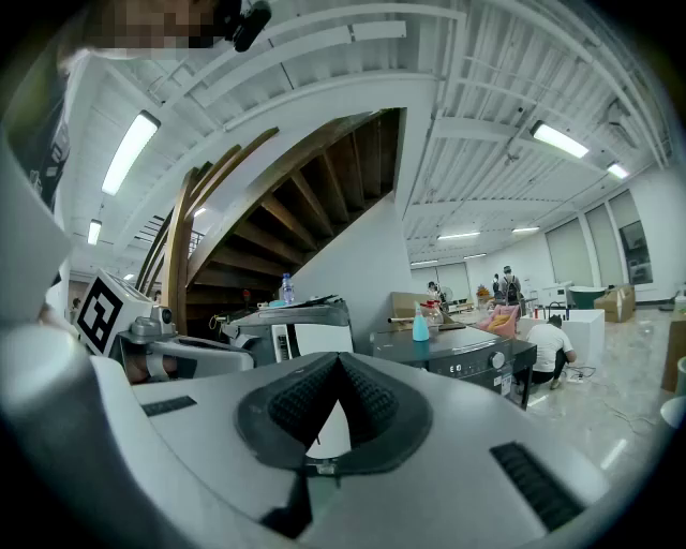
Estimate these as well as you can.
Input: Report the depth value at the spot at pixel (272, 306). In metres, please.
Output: About 1.000 m.
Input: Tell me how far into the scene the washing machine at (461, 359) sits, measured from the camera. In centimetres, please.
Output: Estimated at 47.9 cm.
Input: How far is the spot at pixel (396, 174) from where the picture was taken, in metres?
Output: Estimated at 1.756 m.
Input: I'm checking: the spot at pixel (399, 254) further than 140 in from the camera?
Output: no
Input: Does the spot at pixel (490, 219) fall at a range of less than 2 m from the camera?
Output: no
